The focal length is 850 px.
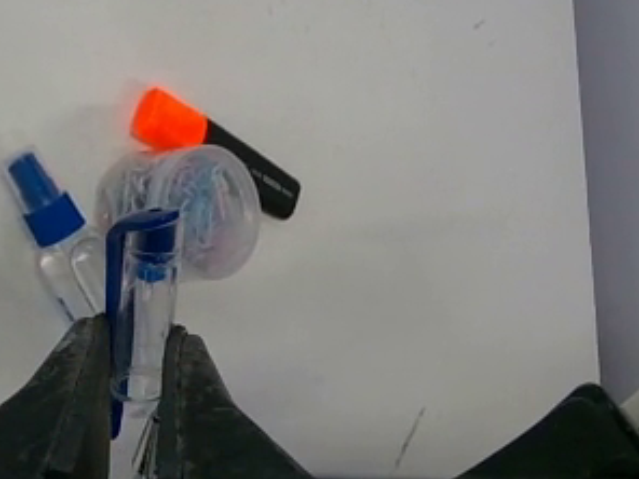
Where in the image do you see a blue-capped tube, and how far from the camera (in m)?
(48,214), 0.344 m

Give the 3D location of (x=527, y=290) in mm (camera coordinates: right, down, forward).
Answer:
(145, 36, 635)

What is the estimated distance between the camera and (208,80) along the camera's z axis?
0.437 meters

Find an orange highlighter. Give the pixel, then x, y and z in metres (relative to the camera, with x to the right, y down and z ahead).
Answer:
(171, 121), at (-0.071, -0.056, 0.402)

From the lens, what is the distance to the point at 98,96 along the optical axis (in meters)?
0.389

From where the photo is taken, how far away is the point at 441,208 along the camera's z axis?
0.569m

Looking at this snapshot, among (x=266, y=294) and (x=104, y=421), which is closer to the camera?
(x=104, y=421)

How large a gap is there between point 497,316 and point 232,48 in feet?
0.909

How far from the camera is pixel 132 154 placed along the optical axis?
396 mm

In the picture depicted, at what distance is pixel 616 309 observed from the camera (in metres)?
0.733

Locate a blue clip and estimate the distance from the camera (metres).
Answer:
(147, 279), 0.141 metres

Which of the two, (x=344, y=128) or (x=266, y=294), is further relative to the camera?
(x=344, y=128)

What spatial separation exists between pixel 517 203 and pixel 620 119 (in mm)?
150

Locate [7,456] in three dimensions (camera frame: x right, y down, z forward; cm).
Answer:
(-3.2, 2.2, 8.3)

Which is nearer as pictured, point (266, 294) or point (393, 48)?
point (266, 294)

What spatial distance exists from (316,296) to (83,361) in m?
0.369

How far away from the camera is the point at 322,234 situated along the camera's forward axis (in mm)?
492

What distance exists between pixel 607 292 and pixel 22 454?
70.3 centimetres

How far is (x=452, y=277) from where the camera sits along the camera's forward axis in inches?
22.64

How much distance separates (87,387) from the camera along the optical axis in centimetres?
10.9

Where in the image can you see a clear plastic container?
(195, 206)
